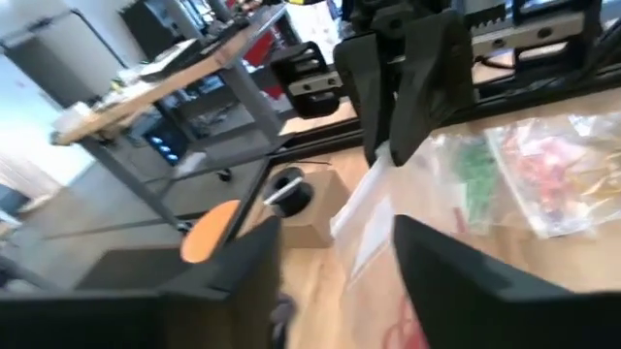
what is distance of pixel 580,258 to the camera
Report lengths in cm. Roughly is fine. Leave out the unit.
27
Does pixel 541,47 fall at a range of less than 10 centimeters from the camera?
No.
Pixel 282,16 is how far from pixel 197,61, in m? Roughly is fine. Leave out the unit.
0.63
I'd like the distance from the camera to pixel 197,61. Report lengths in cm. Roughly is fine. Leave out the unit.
112
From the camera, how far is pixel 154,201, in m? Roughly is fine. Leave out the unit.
2.09
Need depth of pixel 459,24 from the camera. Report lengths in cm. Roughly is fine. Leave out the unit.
16
